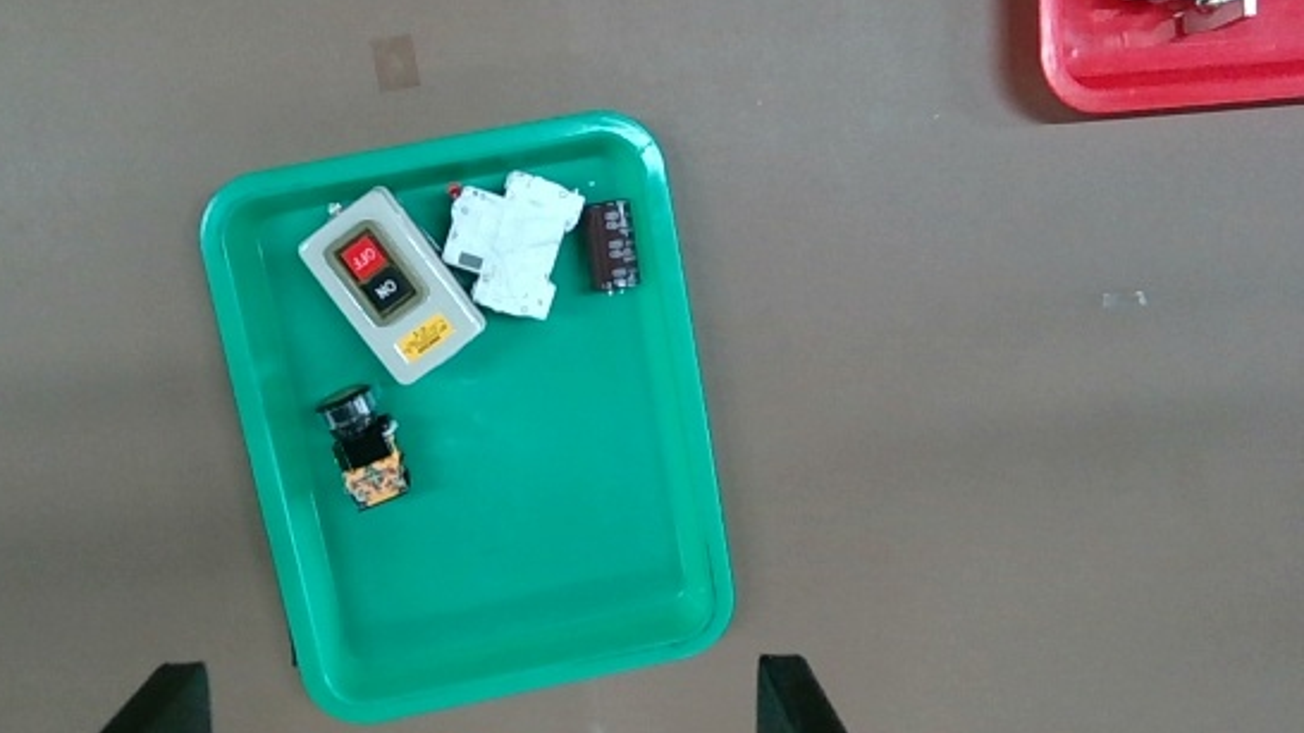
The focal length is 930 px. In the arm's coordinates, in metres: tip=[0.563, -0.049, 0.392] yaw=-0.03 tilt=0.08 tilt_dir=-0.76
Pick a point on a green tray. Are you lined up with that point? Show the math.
Green tray: pixel (552, 547)
Spot straight below the gripper: (489, 336)
Offset right in the image ≈ 0.035 m
Offset up in the image ≈ -0.134 m
Image right, in the arm's axes = (cos(yaw), sin(yaw)) = (cos(-0.03), sin(-0.03)) = (1.000, -0.030)
Image up, in the arm's axes = (-sin(yaw), cos(yaw)) = (0.030, 1.000)
Move = offset right * image right + offset up * image up = 0.035 * (1.000, -0.030) + (-0.134) * (0.030, 1.000) = (0.031, -0.135) m
Goal = tip + move = (0.563, -0.049) + (0.031, -0.135) = (0.594, -0.184) m
Distance to move = sqrt(0.031^2 + (-0.135)^2) = 0.139 m
Lined up (within 0.02 m)? 0.139 >= 0.02, so no
